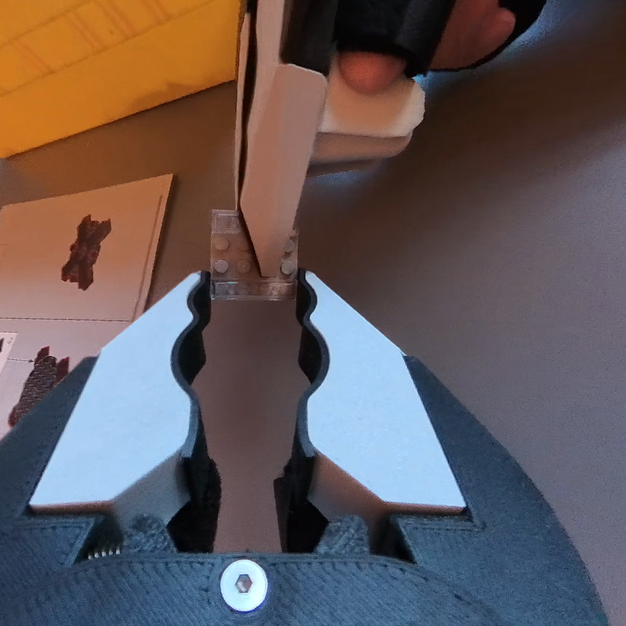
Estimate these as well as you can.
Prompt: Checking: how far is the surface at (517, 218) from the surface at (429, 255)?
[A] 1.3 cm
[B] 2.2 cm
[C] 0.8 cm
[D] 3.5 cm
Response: [D] 3.5 cm

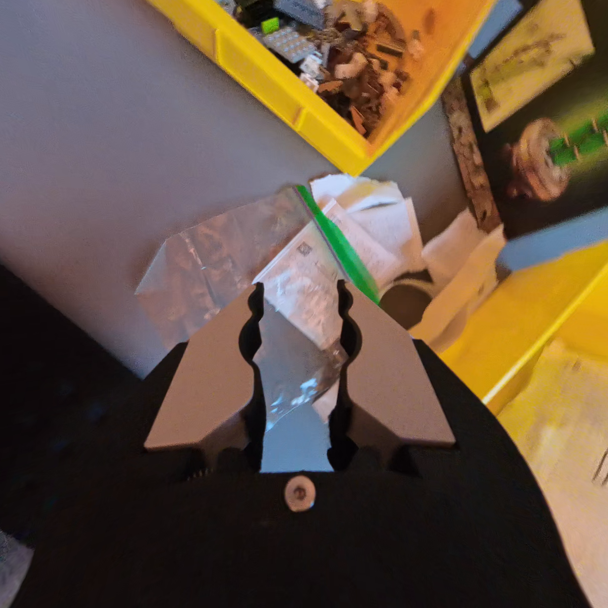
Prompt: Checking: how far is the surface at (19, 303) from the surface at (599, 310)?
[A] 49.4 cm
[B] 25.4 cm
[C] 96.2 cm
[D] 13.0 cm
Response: [A] 49.4 cm

